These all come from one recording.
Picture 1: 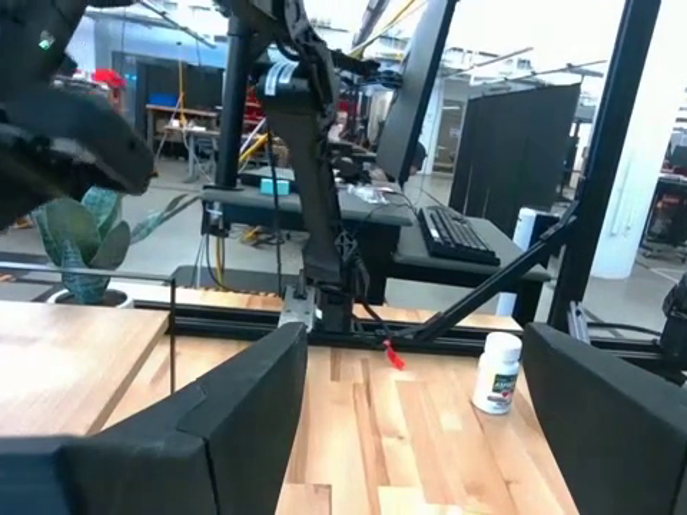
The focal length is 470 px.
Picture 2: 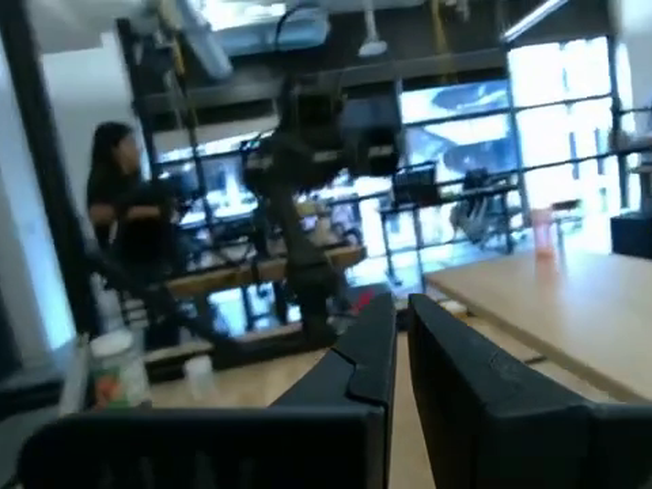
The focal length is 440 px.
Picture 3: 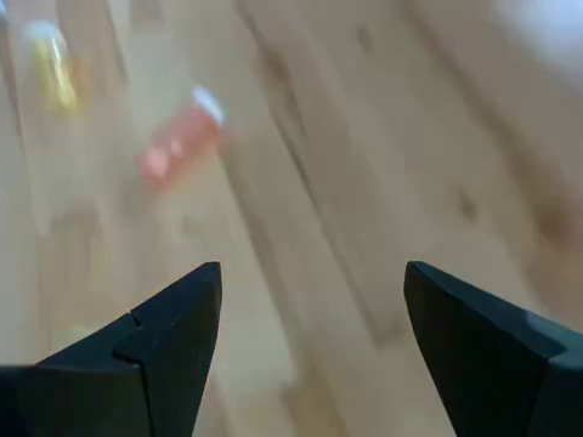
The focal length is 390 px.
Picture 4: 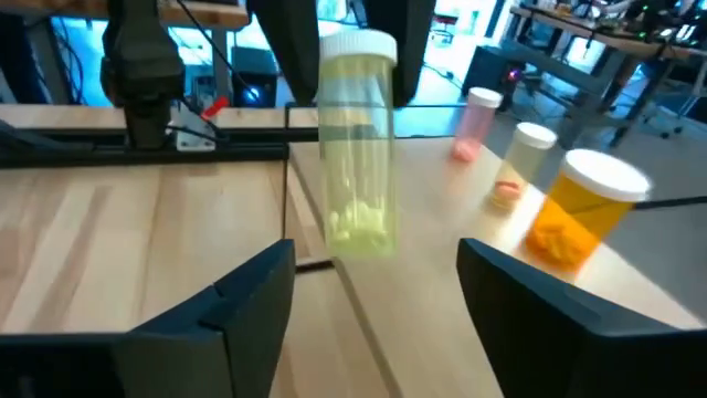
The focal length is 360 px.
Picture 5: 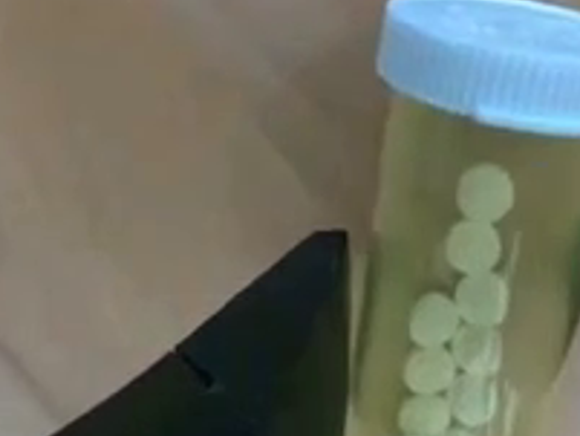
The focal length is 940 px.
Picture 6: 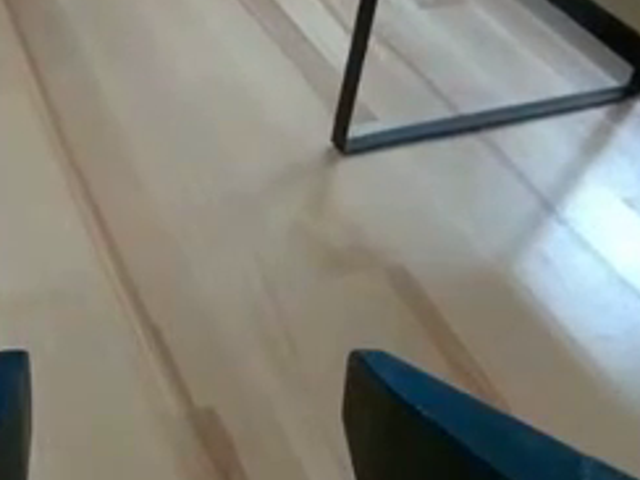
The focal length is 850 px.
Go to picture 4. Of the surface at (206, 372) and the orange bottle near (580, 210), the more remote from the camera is the orange bottle near (580, 210).
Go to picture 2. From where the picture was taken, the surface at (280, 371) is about 69.8 centimetres away.
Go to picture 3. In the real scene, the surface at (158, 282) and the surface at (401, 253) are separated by 14.2 centimetres, point to point.
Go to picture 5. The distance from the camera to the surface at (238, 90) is 10.9 centimetres.
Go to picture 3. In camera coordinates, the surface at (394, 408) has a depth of 19.6 centimetres.
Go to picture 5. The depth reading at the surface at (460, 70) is 8.6 centimetres.
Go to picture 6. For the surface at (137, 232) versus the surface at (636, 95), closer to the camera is the surface at (137, 232).
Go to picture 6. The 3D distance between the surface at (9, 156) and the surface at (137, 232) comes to 7.7 centimetres.
